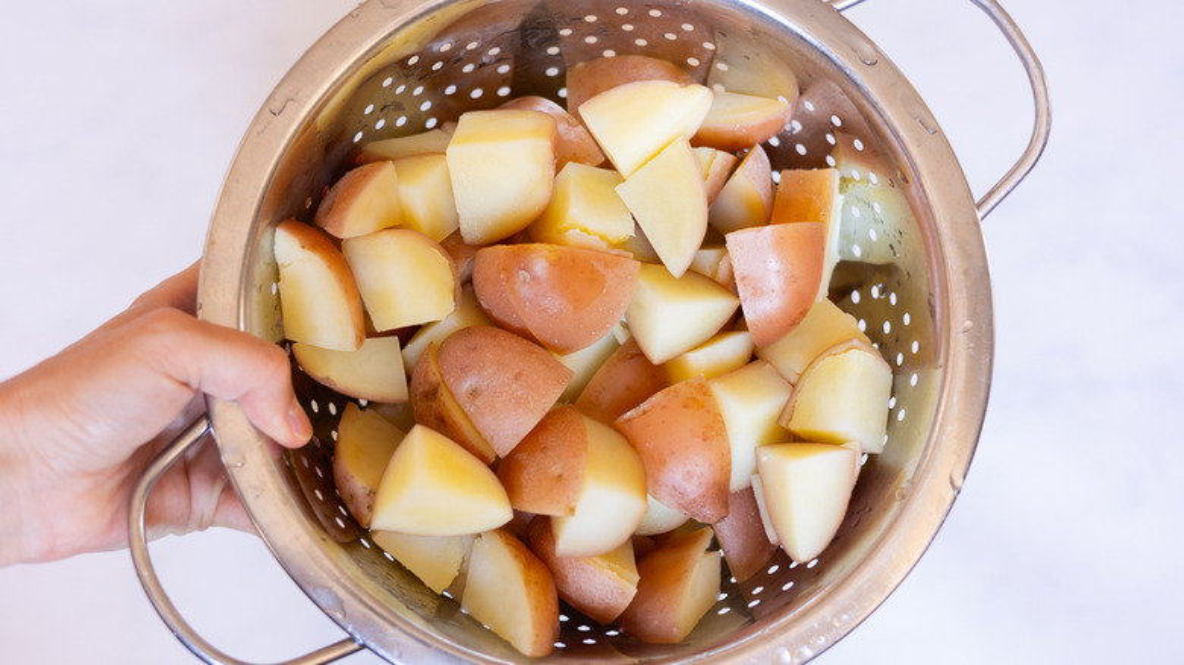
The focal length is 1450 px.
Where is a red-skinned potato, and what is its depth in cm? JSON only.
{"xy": [554, 292], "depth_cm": 43.9}
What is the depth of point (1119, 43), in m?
0.584
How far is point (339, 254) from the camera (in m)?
0.445
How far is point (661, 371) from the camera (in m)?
0.474
